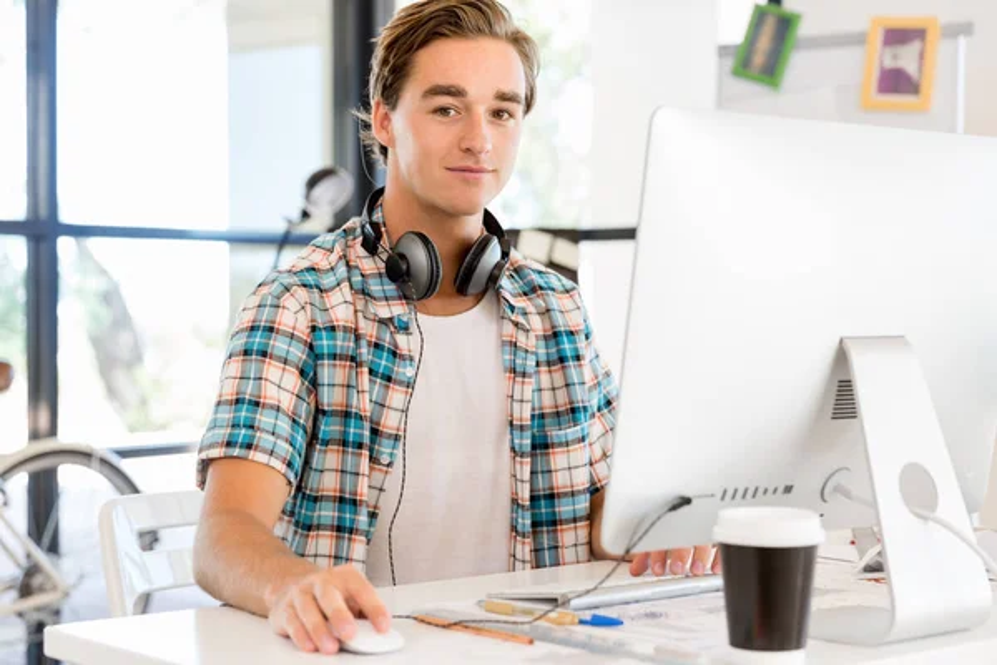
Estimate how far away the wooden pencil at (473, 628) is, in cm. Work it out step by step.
Edge pixels: (412, 616), (534, 641)
Real span across the view ≈ 10.7 cm
Span in pixels = sqrt((534 - 412)^2 + (641 - 616)^2) = 125 px
Focal length ≈ 1330 px
Depth = focal length * real span / span in pixels = 1330 * 10.7 / 125 = 113.8 cm
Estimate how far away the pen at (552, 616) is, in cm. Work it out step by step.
Edge pixels: (479, 605), (621, 625)
Real span across the view ≈ 12.8 cm
Span in pixels = sqrt((621 - 479)^2 + (625 - 605)^2) = 143 px
Depth = focal length * real span / span in pixels = 1330 * 12.8 / 143 = 119.0 cm
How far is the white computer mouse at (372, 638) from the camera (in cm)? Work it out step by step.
Edge pixels: (341, 648), (405, 642)
Real span across the view ≈ 5.0 cm
Span in pixels = sqrt((405 - 341)^2 + (648 - 642)^2) = 64 px
Depth = focal length * real span / span in pixels = 1330 * 5.0 / 64 = 103.9 cm
